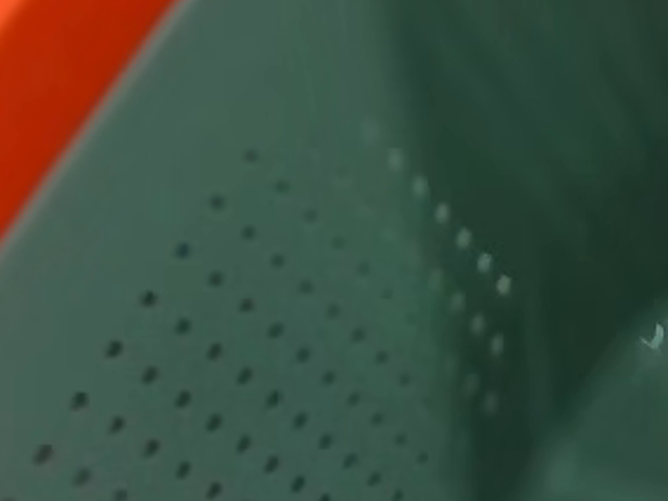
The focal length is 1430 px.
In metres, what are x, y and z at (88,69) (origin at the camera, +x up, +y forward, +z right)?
(0.027, 0.218, -0.037)

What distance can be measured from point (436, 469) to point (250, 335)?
7.4cm

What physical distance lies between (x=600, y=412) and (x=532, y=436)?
2.0cm

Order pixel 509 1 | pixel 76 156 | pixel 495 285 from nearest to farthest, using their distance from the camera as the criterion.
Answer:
pixel 76 156
pixel 509 1
pixel 495 285

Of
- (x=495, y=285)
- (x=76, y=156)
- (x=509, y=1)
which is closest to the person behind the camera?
(x=76, y=156)

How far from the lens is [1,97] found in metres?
0.209

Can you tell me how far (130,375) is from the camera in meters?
0.242

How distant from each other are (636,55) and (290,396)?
0.094 m

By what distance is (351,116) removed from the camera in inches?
10.28

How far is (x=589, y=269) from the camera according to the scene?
1.057 ft

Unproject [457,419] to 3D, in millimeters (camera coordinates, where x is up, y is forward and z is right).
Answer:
(-38, 316, 27)

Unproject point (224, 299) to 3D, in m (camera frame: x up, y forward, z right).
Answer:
(-0.009, 0.253, -0.019)

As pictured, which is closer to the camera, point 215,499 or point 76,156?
point 76,156

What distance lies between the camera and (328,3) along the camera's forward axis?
0.812ft

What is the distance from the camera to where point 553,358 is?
13.05 inches

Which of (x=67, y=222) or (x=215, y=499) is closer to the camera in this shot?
(x=67, y=222)

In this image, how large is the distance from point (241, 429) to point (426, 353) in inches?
2.08

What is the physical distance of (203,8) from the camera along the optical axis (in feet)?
0.752

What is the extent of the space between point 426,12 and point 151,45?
59mm

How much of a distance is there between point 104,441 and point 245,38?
0.071 m

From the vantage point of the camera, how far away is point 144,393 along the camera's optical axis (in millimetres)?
246

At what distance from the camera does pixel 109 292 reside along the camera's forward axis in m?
0.233
